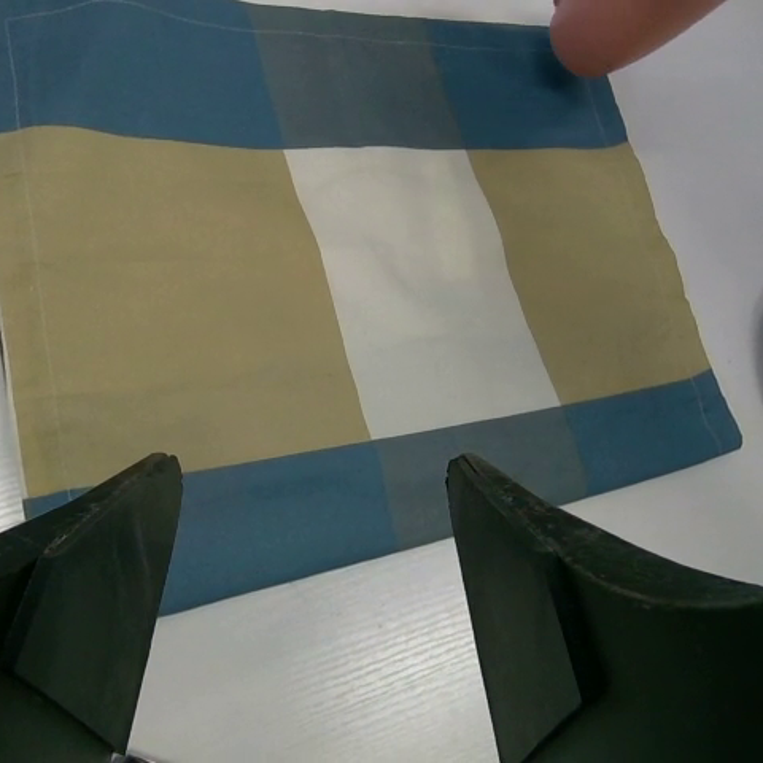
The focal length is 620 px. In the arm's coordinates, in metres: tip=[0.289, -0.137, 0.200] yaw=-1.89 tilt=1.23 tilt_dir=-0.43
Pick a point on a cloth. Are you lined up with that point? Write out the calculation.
Cloth: at (318, 255)
Going straight down, the gripper lands at: (215, 533)
Offset right in the image ≈ 0.051 m
Offset up in the image ≈ 0.165 m
Image right, in the arm's axes = (cos(yaw), sin(yaw)) = (cos(-1.89), sin(-1.89)) = (-0.314, -0.949)
Image up, in the arm's axes = (-sin(yaw), cos(yaw)) = (0.949, -0.314)
Move = offset right * image right + offset up * image up = 0.051 * (-0.314, -0.949) + 0.165 * (0.949, -0.314) = (0.141, -0.100) m
Target = tip + move = (0.289, -0.137) + (0.141, -0.100) = (0.430, -0.237) m
Distance to move = sqrt(0.141^2 + (-0.100)^2) = 0.173 m
Lined up (within 0.02 m)? 0.173 >= 0.02, so no
